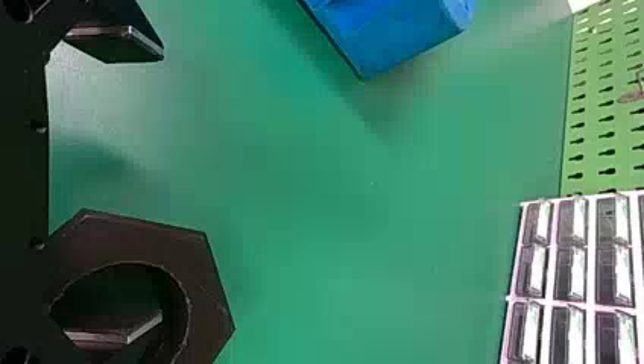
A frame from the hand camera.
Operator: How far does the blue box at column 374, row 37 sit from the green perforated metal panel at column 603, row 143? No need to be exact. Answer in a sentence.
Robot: Between the green perforated metal panel at column 603, row 143 and the blue box at column 374, row 37, the distance is 66cm.
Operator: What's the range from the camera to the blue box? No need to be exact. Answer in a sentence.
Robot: In camera coordinates, the blue box has a depth of 27cm.
